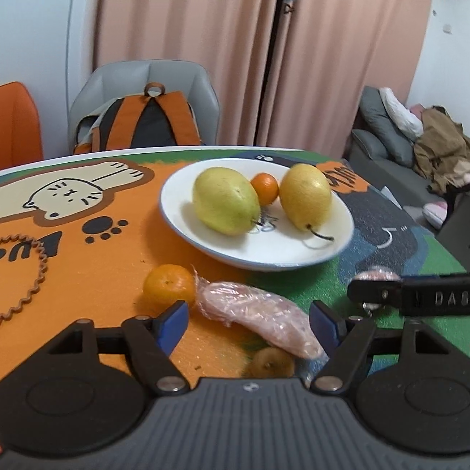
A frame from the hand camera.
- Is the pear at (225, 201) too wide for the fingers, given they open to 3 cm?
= Yes
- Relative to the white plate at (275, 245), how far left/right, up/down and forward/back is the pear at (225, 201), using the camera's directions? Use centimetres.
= 4.8 left / 4.0 up / 3.6 back
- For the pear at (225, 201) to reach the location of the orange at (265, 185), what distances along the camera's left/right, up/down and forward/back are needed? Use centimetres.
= 4.0 right / 2.7 up / 5.9 forward
